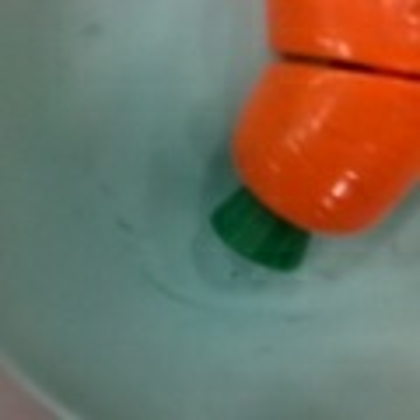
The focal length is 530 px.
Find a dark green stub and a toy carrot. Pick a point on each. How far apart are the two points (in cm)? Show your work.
Dark green stub: at (264, 239), depth ≈ 10.9 cm
Toy carrot: at (327, 141), depth ≈ 9.4 cm
Offset in the image plane ≈ 2.0 cm
Depth offset = 10.9 - 9.4 = 1.5 cm
Total distance = √(offset in the image plane² + depth offset²) = √(2.0² + 1.5²) = 2.5 cm
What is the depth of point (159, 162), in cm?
12.0
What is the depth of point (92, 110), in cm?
11.7
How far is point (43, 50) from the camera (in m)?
0.113
